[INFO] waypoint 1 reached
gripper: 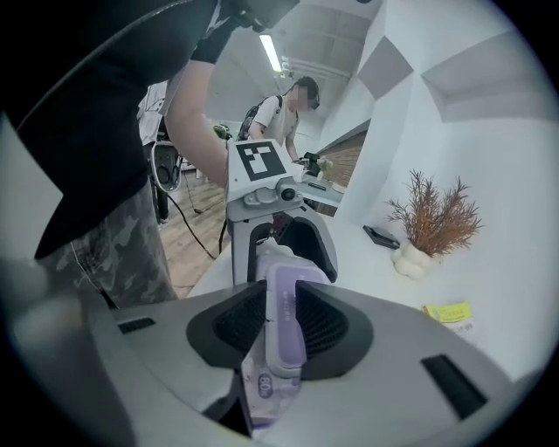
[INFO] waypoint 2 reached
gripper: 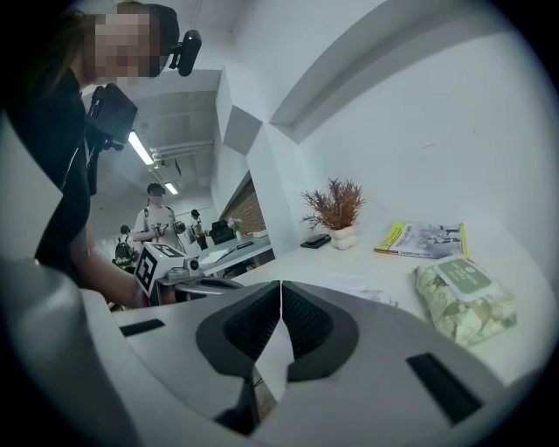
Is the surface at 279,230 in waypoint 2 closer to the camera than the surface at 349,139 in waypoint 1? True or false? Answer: True.
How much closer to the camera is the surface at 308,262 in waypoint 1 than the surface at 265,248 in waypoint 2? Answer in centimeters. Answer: 93.6 cm.
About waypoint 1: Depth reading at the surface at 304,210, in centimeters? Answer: Approximately 18.0 cm.
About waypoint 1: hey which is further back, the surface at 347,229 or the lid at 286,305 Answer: The surface at 347,229.
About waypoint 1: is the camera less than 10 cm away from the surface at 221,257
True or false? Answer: False.
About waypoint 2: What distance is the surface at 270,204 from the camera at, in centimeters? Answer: Approximately 87.2 cm.
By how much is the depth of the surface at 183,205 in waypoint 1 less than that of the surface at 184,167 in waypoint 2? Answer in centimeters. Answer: 140.6 cm.
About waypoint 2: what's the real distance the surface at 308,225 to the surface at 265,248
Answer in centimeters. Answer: Approximately 51.0 cm.
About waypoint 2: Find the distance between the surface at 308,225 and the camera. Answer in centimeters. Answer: Approximately 71.3 cm.
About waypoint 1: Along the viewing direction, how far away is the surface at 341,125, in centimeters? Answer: Approximately 167.1 cm.
